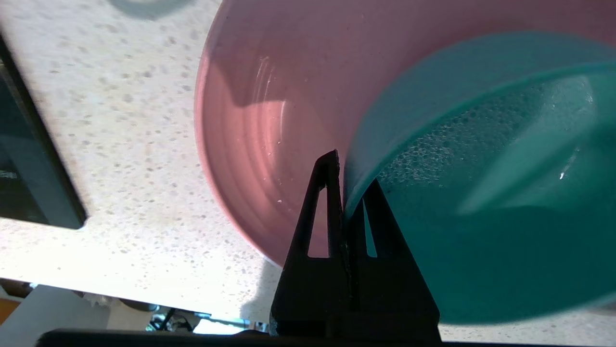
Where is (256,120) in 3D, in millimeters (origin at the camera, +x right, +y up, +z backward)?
(-23, 25, -136)

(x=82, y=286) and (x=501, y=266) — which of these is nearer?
(x=501, y=266)

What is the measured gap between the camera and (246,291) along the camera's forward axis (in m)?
0.249

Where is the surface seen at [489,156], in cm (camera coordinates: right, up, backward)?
(8.3, 1.0, -14.5)

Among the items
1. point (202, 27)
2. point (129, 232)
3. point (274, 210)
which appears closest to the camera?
point (202, 27)

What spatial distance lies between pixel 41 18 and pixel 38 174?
0.317 ft

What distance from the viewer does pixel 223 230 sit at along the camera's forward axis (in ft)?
0.667

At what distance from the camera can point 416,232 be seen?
0.541ft

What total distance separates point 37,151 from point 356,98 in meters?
0.174

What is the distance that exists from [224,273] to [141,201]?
0.082 m

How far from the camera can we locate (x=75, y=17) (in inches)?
4.90

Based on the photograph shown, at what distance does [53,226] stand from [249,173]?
0.554ft

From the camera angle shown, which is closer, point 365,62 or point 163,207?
point 365,62

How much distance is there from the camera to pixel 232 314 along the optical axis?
274 millimetres

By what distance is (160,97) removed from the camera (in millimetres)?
147

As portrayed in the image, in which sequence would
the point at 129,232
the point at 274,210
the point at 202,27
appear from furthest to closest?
the point at 129,232 → the point at 274,210 → the point at 202,27

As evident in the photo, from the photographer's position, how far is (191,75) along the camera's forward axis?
139 millimetres

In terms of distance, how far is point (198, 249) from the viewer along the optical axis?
219mm

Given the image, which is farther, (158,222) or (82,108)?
(158,222)

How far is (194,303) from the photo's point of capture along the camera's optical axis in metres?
0.268

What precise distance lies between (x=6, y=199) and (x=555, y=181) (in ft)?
1.015

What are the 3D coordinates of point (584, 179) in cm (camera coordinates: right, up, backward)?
(11.8, 0.0, -13.4)

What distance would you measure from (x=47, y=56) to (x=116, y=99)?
3.1 cm
